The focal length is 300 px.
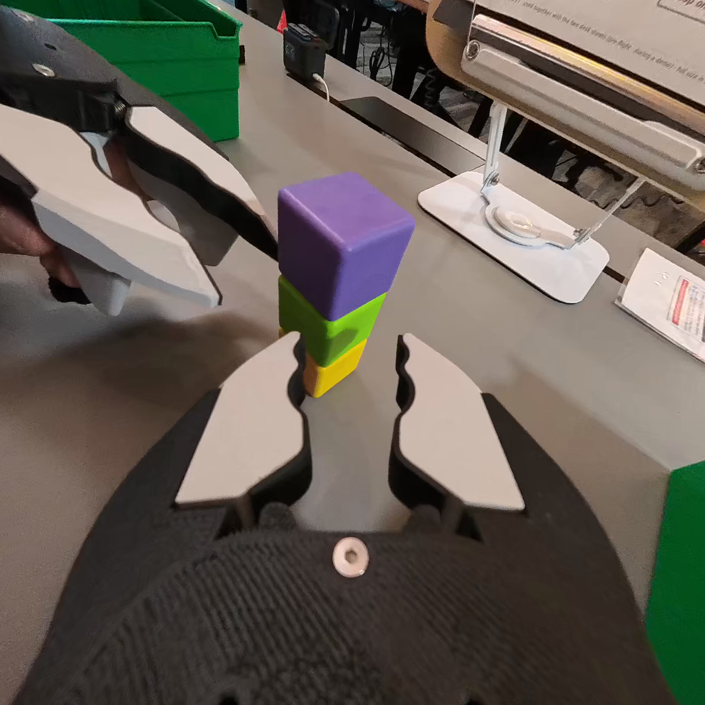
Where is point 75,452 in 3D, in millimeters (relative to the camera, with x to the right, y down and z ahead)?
(-150, 54, 161)

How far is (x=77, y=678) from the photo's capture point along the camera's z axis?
0.038 meters

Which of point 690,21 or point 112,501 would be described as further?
point 690,21

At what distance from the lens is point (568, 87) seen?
217mm

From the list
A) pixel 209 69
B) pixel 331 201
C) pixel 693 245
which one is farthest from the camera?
pixel 693 245

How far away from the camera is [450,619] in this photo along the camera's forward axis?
0.044 metres

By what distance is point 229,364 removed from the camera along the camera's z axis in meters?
0.206

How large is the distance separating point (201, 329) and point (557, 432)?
0.279 meters

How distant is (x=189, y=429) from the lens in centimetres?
7.9

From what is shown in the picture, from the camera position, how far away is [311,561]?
1.96 inches

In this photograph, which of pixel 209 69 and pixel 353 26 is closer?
pixel 209 69

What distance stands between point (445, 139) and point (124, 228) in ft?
1.864

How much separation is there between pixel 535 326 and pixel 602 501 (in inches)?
6.05

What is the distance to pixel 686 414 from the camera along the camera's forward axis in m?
0.262

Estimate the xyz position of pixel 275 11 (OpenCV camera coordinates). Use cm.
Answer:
(-64.7, -285.5, 247.4)

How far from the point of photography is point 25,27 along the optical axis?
12.0 cm

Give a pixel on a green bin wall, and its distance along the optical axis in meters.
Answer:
(683, 572), 0.167 meters

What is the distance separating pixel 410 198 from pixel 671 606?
409mm
